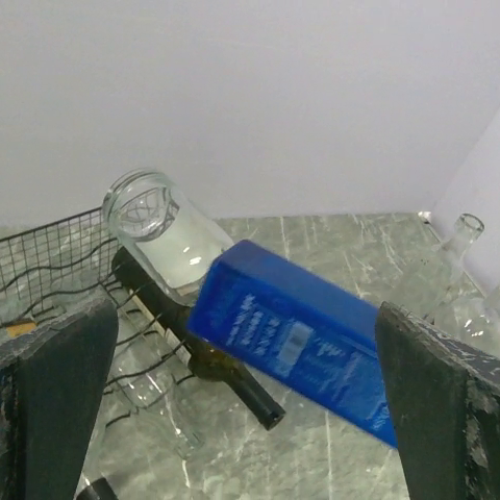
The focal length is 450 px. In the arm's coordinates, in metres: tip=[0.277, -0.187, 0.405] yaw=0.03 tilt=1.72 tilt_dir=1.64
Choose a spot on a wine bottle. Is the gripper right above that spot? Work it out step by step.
Wine bottle: at (297, 339)
Where the gripper would land: below the image
Offset right in the image ≈ 0.057 m
Offset up in the image ≈ 0.073 m
Image right, in the arm's axes = (cos(yaw), sin(yaw)) = (cos(0.03), sin(0.03)) = (1.000, 0.030)
Image up, in the arm's axes = (-sin(yaw), cos(yaw)) = (-0.030, 1.000)
Move = offset right · image right + offset up · image up = 0.057 · (1.000, 0.030) + 0.073 · (-0.030, 1.000) = (0.055, 0.075) m
Goal = tip + move = (0.277, -0.187) + (0.055, 0.075) = (0.332, -0.112) m
Distance to move = √(0.055² + 0.075²) = 0.093 m
Lined up (within 0.02 m)? 0.093 ≥ 0.02, so no
